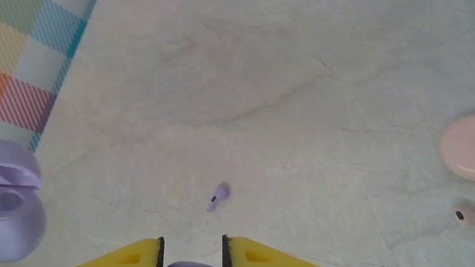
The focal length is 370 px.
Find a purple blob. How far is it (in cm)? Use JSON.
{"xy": [223, 189], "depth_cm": 40.0}
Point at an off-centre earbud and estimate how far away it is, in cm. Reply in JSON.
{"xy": [466, 216], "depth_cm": 26.2}
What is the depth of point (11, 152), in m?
0.161
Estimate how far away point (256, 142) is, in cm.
39.7
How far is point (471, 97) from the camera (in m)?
0.286
